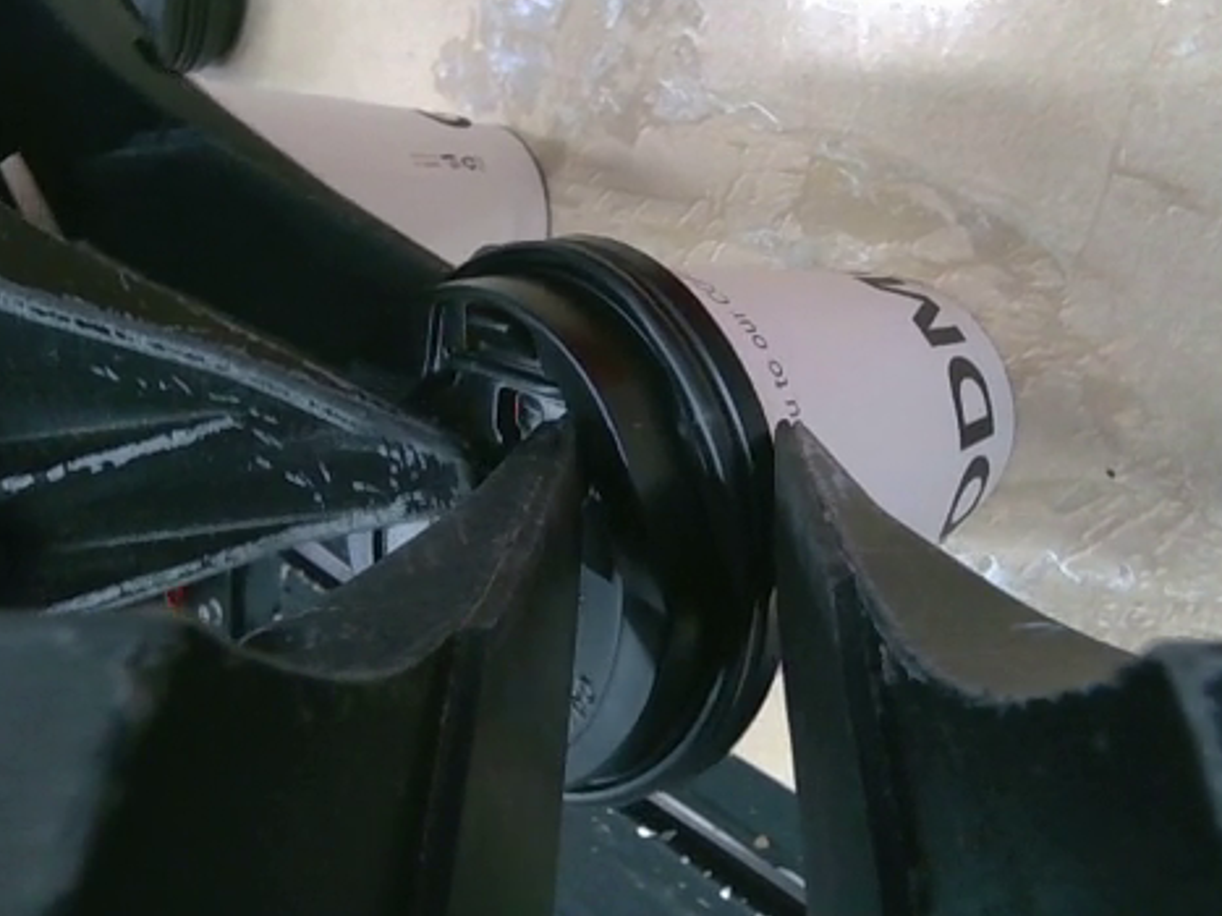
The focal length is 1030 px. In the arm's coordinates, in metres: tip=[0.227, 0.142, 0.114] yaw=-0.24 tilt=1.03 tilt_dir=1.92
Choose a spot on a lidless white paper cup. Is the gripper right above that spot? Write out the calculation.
Lidless white paper cup: pixel (875, 362)
Spot straight below the gripper: (978, 379)
Gap right in the image ≈ 0.007 m, ignoring height (the point only appears left of the landing spot because of the viewpoint)
Gap up in the image ≈ 0.009 m
Image right, in the arm's axes = (cos(yaw), sin(yaw)) = (cos(-0.24), sin(-0.24)) = (0.971, -0.238)
Image up, in the arm's axes = (-sin(yaw), cos(yaw)) = (0.238, 0.971)
Move = gap right × image right + gap up × image up = 0.007 × (0.971, -0.238) + 0.009 × (0.238, 0.971) = (0.009, 0.007) m
Goal = tip + move = (0.227, 0.142) + (0.009, 0.007) = (0.236, 0.149) m
Distance to move = √(0.009² + 0.007²) = 0.011 m
Lined up (within 0.02 m)? 0.011 < 0.02, so yes
